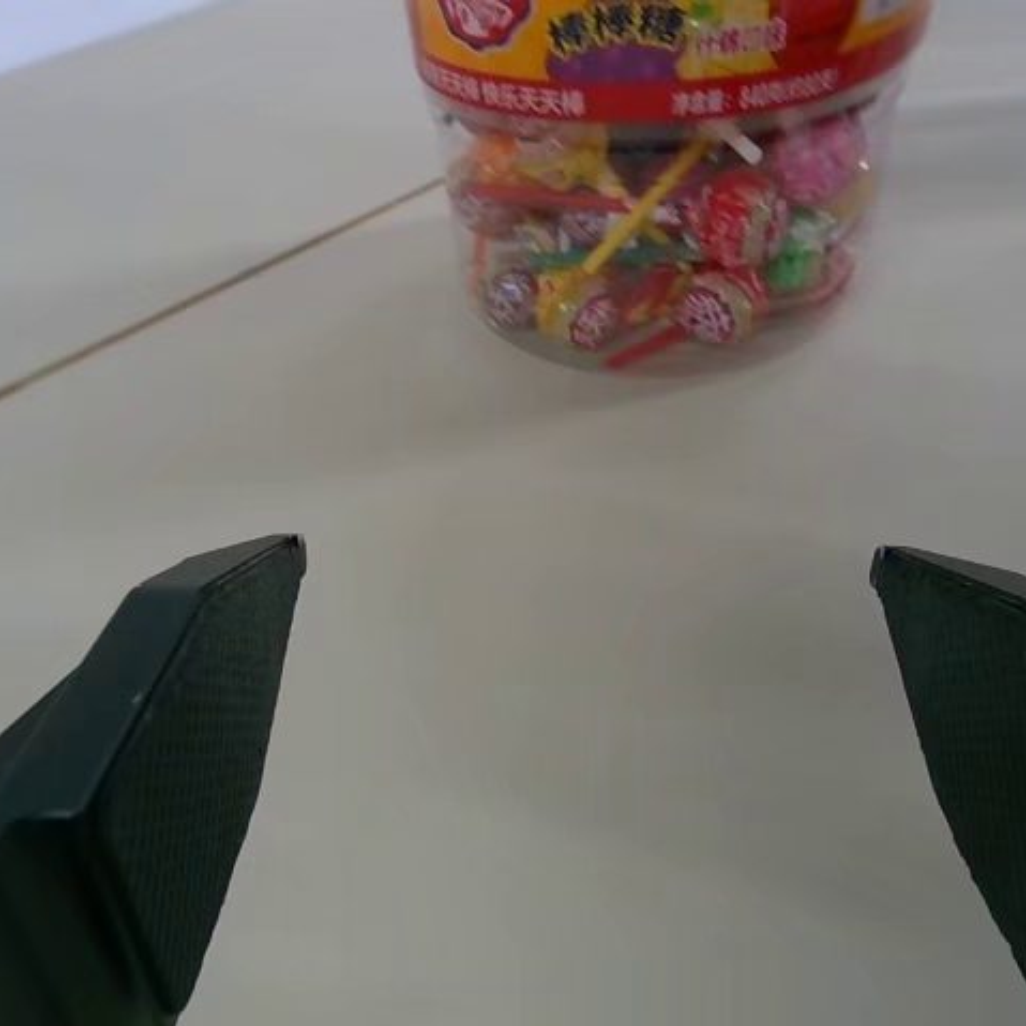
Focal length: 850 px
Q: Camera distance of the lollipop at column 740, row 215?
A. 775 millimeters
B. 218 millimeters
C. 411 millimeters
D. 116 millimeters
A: B
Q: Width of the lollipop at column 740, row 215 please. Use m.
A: 0.023 meters.
